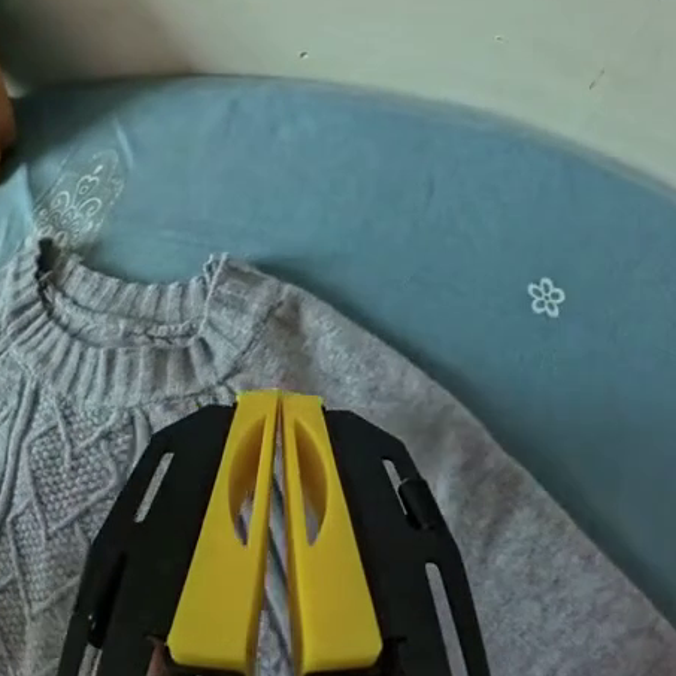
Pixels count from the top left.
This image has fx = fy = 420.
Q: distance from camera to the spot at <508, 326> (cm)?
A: Close to 27.4 cm.
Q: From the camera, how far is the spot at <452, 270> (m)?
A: I'd estimate 0.294 m.
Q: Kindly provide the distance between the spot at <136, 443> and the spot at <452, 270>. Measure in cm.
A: I get 25.6 cm.
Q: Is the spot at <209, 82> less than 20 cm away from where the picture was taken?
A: No.
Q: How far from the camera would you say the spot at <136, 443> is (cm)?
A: Around 26.5 cm.
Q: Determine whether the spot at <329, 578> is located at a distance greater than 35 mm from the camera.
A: Yes.
